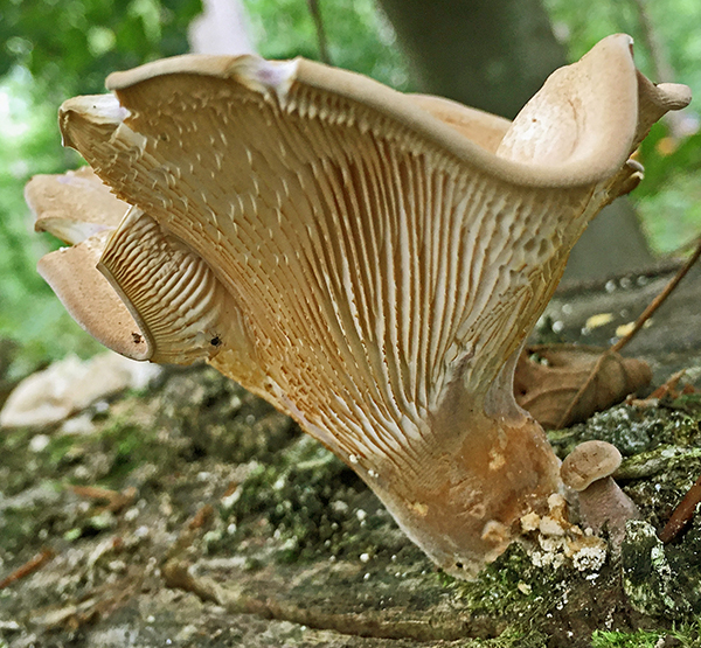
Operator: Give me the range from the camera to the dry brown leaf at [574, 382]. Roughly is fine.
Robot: 6 inches
